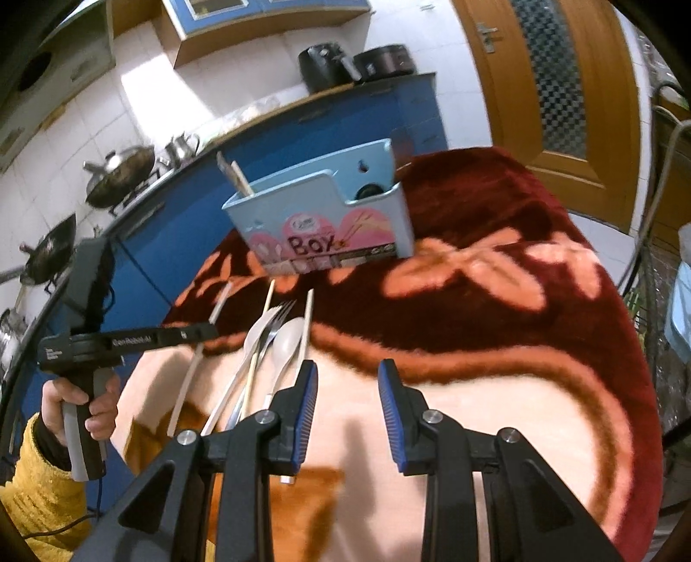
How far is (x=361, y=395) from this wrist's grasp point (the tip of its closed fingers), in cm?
4.9

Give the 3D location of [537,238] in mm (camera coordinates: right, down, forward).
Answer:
(200, -64, 220)

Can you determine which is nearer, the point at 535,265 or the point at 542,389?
the point at 542,389

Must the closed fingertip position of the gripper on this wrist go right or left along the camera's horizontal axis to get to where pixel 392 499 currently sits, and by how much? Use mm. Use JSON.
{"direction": "right", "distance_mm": 25}

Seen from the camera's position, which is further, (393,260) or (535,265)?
(393,260)

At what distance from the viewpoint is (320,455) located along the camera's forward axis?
149mm

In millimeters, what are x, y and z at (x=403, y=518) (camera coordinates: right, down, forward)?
(31, 118, 105)

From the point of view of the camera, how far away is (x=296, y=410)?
0.09 meters

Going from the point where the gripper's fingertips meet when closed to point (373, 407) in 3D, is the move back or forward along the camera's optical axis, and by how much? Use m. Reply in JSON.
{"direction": "forward", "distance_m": 0.031}

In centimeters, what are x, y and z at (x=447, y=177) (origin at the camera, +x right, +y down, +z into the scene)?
(15.4, -18.6, 35.2)

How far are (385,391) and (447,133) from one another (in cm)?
167.3

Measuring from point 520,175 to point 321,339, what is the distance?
13.34 inches

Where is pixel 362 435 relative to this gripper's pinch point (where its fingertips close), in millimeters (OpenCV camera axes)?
(9, 47, 21)

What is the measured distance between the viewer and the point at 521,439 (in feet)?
0.20

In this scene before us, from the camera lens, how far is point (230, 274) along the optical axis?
1.328ft

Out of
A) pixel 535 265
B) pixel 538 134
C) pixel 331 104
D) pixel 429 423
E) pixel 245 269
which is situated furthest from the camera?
pixel 538 134

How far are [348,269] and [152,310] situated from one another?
28.01 inches

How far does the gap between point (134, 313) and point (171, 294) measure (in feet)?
0.46

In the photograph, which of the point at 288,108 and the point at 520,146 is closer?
the point at 288,108

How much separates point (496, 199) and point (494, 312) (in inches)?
6.89

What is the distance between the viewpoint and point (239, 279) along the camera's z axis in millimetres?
349

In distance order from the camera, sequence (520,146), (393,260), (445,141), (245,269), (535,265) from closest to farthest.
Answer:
1. (535,265)
2. (393,260)
3. (245,269)
4. (520,146)
5. (445,141)

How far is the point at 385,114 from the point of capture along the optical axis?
96.3cm

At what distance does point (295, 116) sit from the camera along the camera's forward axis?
2.393ft

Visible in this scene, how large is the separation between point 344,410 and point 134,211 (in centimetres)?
75.5

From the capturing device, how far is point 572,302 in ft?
0.49

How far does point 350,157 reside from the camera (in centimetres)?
25.2
